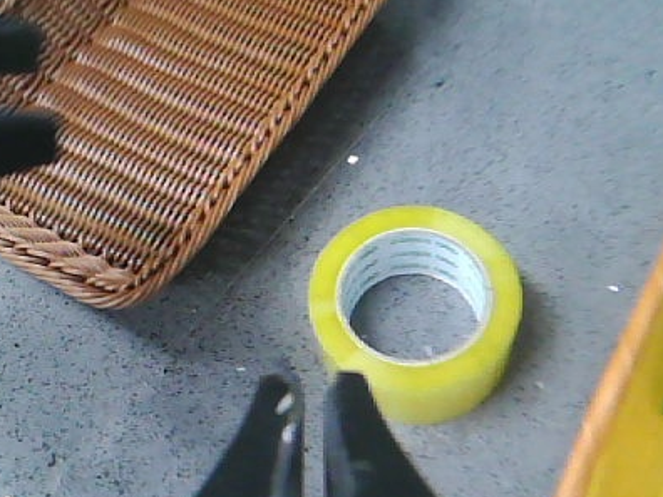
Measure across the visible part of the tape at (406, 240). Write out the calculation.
Physical span ≈ 11.4 cm
Opposite edges: (336, 238), (500, 378)
Span in pixels = √((500 − 336)² + (378 − 238)²) = 216 px
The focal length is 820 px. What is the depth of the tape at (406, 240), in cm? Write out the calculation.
Distance = focal length × physical span ÷ span in pixels = 820 × 11.4 ÷ 216 = 43.3 cm
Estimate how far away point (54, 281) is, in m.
0.440
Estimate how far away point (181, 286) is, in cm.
50.2
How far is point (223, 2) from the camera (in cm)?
61.4
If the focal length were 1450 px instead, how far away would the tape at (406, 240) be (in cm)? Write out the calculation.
Distance = focal length × physical span ÷ span in pixels = 1450 × 11.4 ÷ 216 = 76.5 cm
